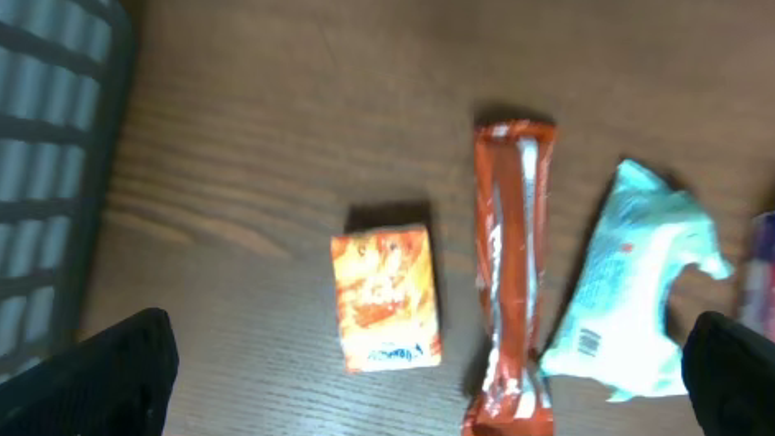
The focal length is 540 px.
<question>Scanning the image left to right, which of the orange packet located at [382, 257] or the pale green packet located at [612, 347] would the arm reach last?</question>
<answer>the pale green packet</answer>
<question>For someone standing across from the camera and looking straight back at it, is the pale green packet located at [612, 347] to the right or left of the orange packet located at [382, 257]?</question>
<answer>left</answer>
